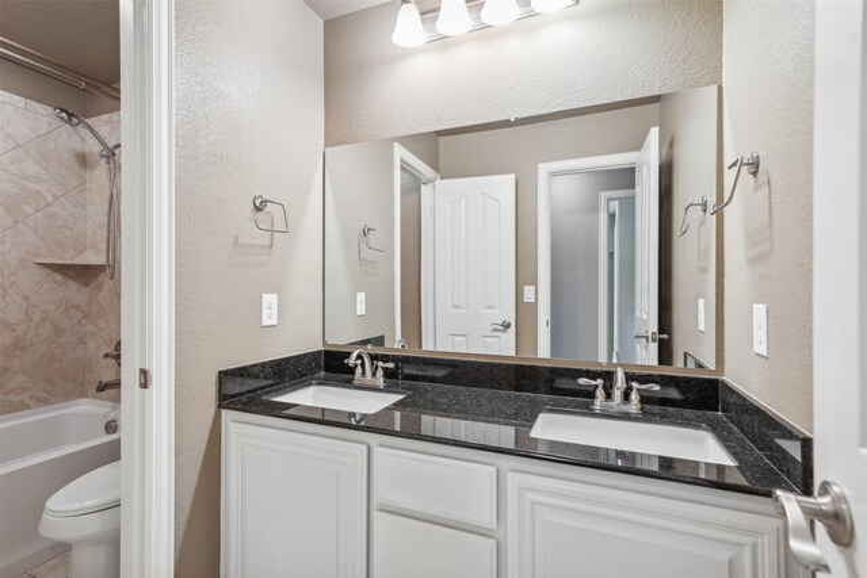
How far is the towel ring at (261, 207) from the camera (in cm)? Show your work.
Endpoints: (262, 195), (262, 231)
Actual span ≈ 13.7 cm
Span in the image = 231 - 195 = 36 px
Focal length ≈ 430 px
Distance = focal length × actual span / span in the image = 430 × 13.7 / 36 = 163.6 cm
